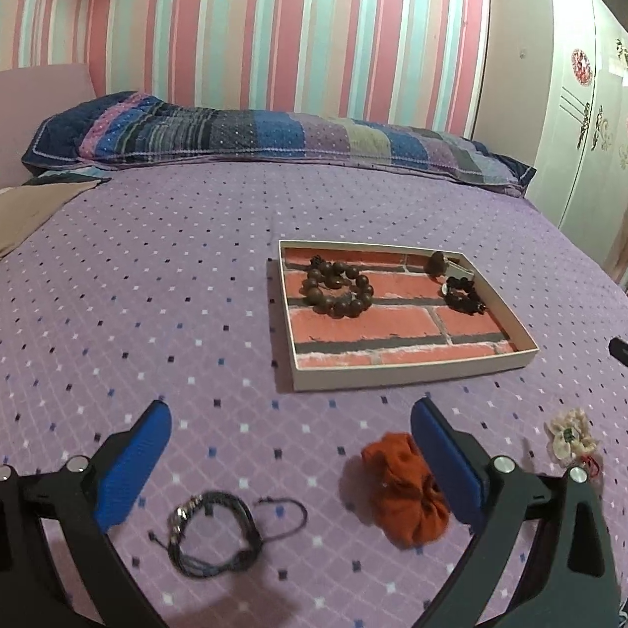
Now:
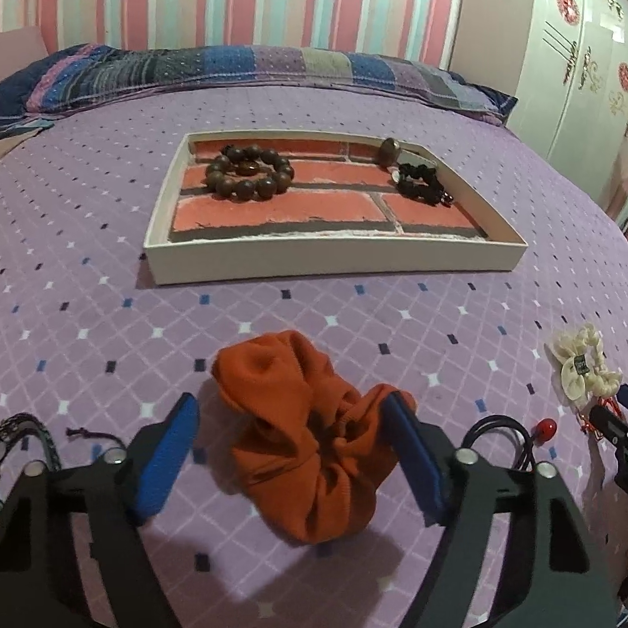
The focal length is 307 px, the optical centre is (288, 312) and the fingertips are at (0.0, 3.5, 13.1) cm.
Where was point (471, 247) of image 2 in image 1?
[499, 359]
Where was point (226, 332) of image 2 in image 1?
[352, 428]
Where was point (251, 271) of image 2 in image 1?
[362, 384]
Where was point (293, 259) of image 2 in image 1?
[387, 376]
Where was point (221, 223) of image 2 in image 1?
[328, 338]
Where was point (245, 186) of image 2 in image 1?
[342, 305]
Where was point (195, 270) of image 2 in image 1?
[325, 384]
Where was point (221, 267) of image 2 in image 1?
[343, 382]
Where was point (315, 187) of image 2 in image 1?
[388, 303]
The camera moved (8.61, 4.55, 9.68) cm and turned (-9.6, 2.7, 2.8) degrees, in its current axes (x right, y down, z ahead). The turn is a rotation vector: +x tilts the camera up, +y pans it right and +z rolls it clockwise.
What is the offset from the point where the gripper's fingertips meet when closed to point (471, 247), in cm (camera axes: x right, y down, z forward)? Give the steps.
Same point in image 1: (499, 359)
Lens distortion: too large to triangulate
Depth ≈ 21.5 cm
Right of the camera ≈ 15.0 cm
Down from the camera ≈ -5.3 cm
Offset = (right, down, depth) − fingertips = (15.0, -5.3, 21.5) − (0.0, 3.5, 13.1) = (15.0, -8.8, 8.4) cm
Between the fingers? no
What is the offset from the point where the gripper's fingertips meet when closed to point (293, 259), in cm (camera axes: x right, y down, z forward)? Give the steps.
Same point in image 1: (387, 376)
Lens distortion: too large to triangulate
Depth ≈ 20.0 cm
Right of the camera = (x − centre x) × depth / focal length = (293 − 288) × 20.0 / 307 = 0.3 cm
Down from the camera = (y − centre y) × depth / focal length = (259 − 312) × 20.0 / 307 = -3.5 cm
Offset = (right, down, depth) − fingertips = (0.3, -3.5, 20.0) − (0.0, 3.5, 13.1) = (0.3, -7.0, 6.9) cm
Between the fingers? no
